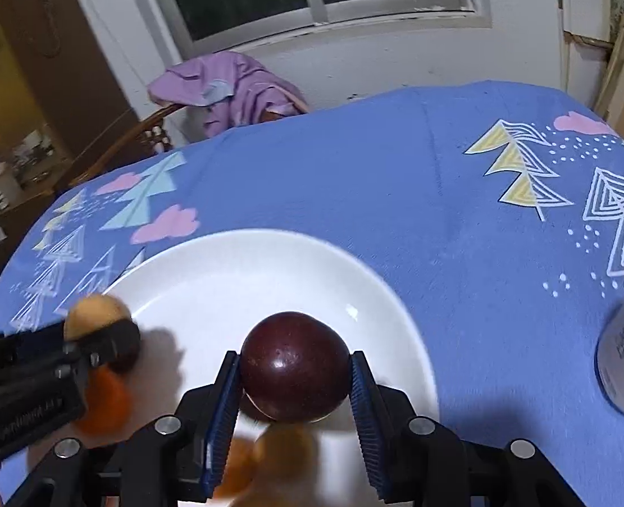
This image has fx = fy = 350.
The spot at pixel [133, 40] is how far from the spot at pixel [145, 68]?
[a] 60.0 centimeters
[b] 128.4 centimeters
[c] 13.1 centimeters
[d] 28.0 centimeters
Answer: c
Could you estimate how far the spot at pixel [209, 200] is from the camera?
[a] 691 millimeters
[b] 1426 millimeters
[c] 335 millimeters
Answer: c
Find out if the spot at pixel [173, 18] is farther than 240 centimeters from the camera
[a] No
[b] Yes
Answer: a
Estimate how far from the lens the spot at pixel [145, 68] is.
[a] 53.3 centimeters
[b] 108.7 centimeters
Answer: b
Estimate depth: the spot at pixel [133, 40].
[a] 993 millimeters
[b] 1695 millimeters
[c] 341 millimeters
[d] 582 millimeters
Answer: a
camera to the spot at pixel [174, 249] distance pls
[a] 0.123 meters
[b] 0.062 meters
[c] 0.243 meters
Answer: c
